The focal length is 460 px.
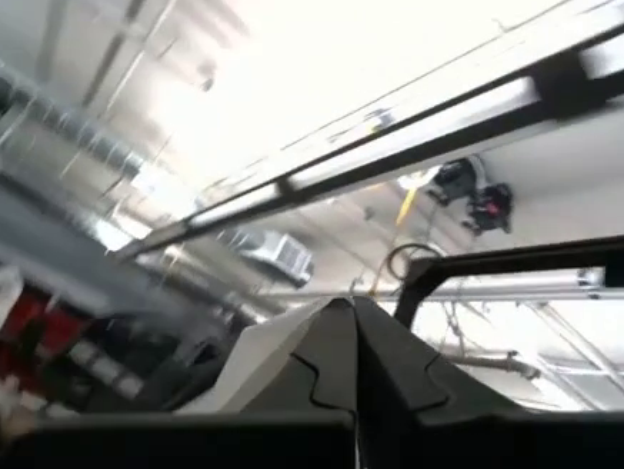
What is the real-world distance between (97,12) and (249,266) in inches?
94.33

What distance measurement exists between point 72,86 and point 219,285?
260.2cm

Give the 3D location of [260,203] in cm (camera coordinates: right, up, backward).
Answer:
(-24.5, 14.6, -220.5)

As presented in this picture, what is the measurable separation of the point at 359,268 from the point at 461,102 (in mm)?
3002

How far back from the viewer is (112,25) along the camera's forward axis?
8.913 feet

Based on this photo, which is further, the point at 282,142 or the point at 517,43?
the point at 282,142

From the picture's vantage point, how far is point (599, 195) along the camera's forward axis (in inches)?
91.35

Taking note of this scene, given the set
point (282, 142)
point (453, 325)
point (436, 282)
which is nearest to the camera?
point (436, 282)

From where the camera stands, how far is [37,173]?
4.44 m

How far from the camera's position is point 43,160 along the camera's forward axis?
4258 millimetres

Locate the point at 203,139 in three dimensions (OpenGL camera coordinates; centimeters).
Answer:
(-78.1, 68.3, -332.9)

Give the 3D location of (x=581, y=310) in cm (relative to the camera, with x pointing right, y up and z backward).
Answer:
(189.9, -53.8, -322.9)

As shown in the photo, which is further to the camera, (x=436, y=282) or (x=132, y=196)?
(x=132, y=196)

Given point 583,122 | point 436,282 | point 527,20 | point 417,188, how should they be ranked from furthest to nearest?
point 417,188 → point 583,122 → point 527,20 → point 436,282

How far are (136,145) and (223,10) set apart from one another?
1.76 m

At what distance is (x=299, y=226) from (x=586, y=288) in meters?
2.26

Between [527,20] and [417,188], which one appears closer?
[527,20]

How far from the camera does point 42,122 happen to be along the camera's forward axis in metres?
3.79

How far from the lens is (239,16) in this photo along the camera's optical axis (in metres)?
2.31

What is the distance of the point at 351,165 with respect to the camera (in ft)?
5.41

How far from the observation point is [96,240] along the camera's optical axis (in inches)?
182.02

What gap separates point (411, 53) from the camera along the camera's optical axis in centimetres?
205.4

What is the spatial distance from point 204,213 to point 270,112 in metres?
0.73
